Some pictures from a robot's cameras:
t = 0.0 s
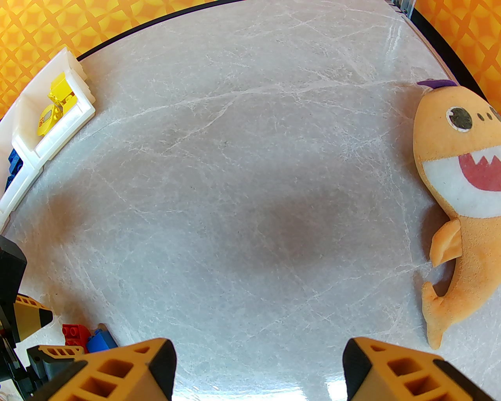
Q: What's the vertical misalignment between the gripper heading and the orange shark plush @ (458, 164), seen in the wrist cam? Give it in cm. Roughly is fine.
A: up by 5 centimetres
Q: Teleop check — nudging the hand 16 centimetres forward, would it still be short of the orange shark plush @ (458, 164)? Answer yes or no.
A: no
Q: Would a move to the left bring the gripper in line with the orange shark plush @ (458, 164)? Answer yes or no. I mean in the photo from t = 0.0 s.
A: no
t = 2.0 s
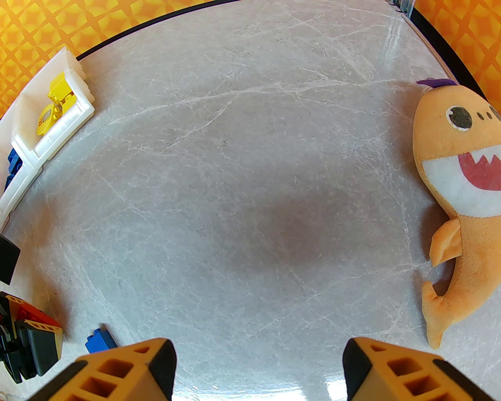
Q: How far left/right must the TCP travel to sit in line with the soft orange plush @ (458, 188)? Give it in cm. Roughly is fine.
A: right by 15 centimetres
